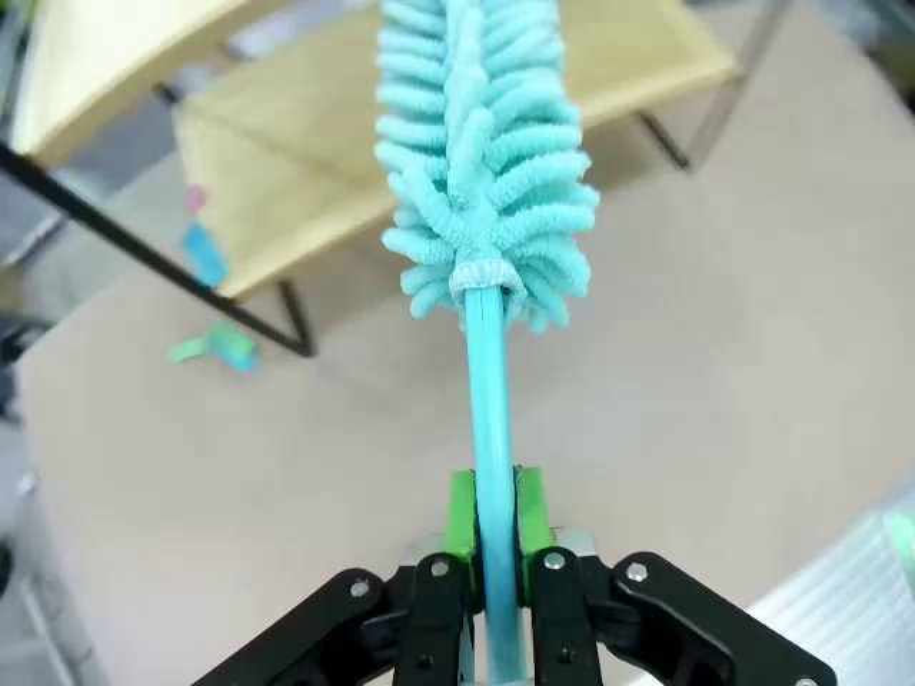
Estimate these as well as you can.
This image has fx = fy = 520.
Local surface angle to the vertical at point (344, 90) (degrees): 89 deg
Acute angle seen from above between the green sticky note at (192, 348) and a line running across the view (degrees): 12 deg
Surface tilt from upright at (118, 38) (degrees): 89 deg
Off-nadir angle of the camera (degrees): 14 deg
